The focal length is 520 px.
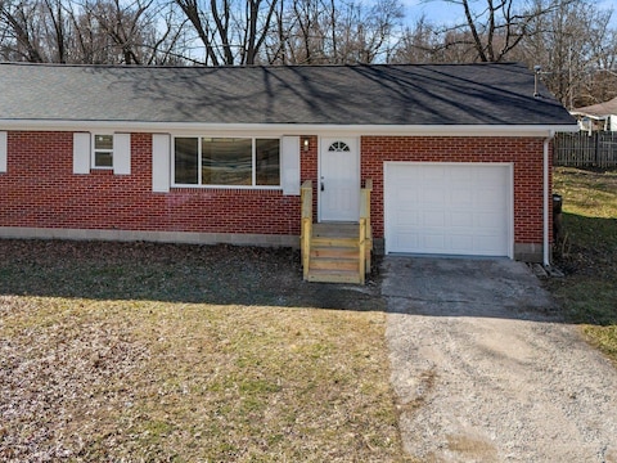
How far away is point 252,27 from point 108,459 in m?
24.8

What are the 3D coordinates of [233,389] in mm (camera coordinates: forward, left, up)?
(5205, 756, -1578)

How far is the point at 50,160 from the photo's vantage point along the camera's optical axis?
11.1 m

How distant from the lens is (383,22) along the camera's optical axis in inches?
1134

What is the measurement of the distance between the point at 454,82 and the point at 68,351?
10.3 metres

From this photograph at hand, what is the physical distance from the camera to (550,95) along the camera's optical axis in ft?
36.9

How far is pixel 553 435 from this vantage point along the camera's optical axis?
4640 mm

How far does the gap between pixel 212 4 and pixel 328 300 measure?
2200 centimetres

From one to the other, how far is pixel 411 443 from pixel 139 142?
28.7 ft

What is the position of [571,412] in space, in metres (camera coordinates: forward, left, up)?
(5.03, -2.48, -1.70)

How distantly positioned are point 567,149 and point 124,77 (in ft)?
60.9

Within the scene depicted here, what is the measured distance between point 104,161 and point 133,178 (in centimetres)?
73

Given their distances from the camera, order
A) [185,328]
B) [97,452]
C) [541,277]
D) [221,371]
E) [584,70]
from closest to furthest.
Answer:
[97,452] → [221,371] → [185,328] → [541,277] → [584,70]

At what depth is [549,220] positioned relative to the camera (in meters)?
10.3

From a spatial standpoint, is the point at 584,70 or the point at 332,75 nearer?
the point at 332,75

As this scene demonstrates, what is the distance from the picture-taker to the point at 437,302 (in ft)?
26.8

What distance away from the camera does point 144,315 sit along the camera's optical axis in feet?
23.9

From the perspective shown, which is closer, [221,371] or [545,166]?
[221,371]

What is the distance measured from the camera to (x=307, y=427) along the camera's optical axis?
15.0 feet

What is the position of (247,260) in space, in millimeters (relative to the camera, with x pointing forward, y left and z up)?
(10296, 1213, -572)

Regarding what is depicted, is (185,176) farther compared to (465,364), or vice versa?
(185,176)

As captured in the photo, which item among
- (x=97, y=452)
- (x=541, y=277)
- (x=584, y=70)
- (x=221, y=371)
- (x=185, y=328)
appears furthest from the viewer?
(x=584, y=70)

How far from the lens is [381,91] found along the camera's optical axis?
12084 millimetres
